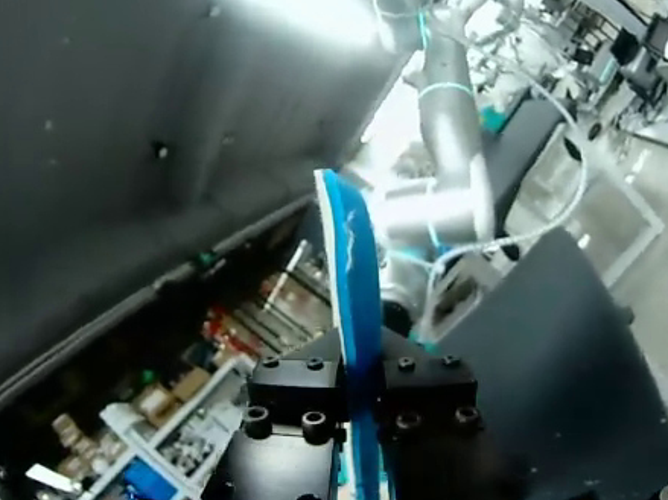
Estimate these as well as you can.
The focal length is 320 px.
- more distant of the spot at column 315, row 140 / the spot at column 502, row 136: spot at column 315, row 140
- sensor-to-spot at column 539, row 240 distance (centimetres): 58
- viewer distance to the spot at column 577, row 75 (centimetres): 216
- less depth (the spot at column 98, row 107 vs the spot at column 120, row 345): spot at column 98, row 107
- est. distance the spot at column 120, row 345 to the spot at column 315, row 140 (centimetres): 498
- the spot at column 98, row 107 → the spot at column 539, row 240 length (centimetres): 286
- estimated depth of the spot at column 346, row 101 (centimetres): 594
